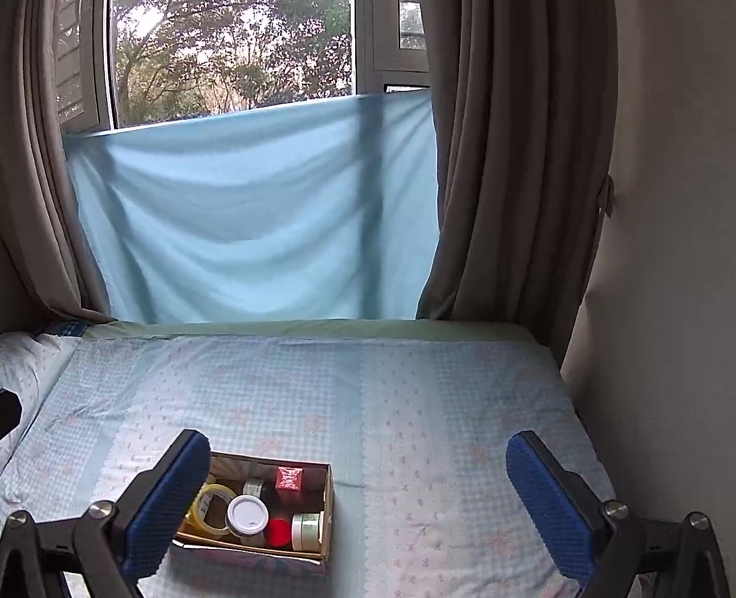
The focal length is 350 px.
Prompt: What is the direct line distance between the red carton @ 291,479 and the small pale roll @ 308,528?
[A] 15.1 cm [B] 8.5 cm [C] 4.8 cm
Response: B

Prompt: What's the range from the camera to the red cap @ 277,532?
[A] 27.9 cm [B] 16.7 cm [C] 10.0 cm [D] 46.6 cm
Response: D

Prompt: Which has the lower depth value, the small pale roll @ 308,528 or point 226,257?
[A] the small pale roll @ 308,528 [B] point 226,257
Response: A

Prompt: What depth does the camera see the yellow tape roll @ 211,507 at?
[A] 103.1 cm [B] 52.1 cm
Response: B

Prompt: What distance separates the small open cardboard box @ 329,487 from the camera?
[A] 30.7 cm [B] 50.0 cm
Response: B

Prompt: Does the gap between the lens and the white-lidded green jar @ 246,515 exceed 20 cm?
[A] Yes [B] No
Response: A

